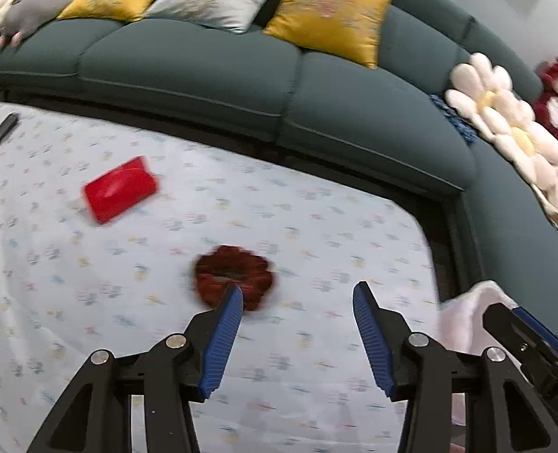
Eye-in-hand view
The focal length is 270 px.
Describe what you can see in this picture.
A black gripper with blue fingertips reaches over a white table covering with a purplish floral pattern, on which lie a red packet and a fuzzy brown loop, with a dark grey sofa holding cushions and a soft toy behind it.
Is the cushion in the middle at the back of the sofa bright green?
No, that cushion is yellow.
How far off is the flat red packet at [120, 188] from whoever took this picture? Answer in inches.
11.2 inches
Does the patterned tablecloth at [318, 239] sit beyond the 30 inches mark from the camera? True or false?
false
